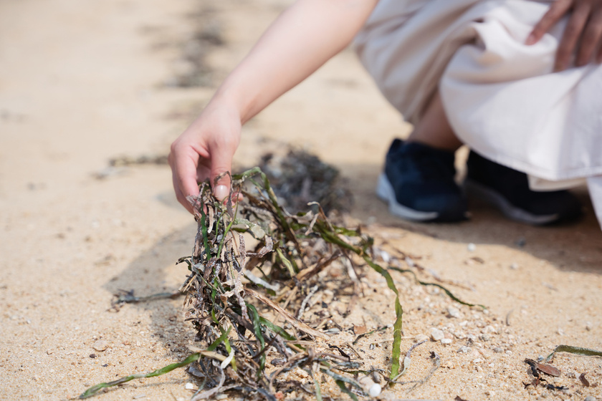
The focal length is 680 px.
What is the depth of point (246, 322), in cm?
73.2
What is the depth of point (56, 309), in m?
0.86
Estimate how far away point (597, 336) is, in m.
0.82
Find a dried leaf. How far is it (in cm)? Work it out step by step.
Location: (287, 315)
Edge pixels: (245, 288), (327, 339)
Size in pixels = √((327 − 245)² + (339 − 288)²) = 97 px
Real size ≈ 10.7 cm
Depth = focal length × real size / size in pixels = 680 × 10.7 / 97 = 75.0 cm
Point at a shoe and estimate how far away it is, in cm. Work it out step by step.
Location: (517, 194)
Edge pixels: (469, 172), (577, 217)
Size in pixels = √((577 − 469)² + (217 − 172)²) = 117 px
Real size ≈ 20.1 cm
Depth = focal length × real size / size in pixels = 680 × 20.1 / 117 = 116.8 cm
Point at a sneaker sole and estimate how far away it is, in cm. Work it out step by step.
Location: (506, 205)
Edge pixels: (464, 185), (553, 222)
Size in pixels = √((553 − 464)² + (222 − 185)²) = 96 px
Real size ≈ 17.0 cm
Depth = focal length × real size / size in pixels = 680 × 17.0 / 96 = 120.4 cm
